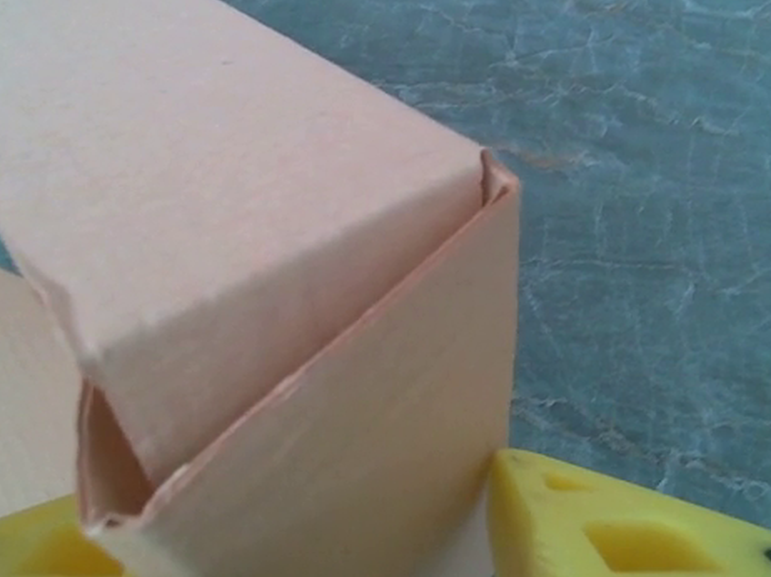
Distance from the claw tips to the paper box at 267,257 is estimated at 5 cm.
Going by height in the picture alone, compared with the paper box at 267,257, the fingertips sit lower.
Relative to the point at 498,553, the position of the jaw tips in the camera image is higher.
